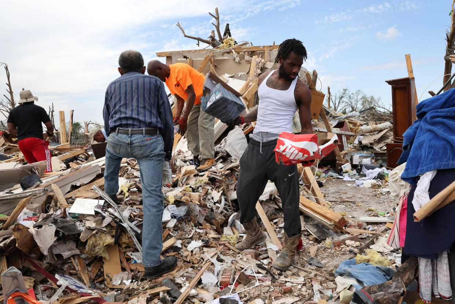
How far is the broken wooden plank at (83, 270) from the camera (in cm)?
322.0
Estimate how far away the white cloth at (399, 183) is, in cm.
269.5
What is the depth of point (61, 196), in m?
3.999
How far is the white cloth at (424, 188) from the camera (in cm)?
218.6
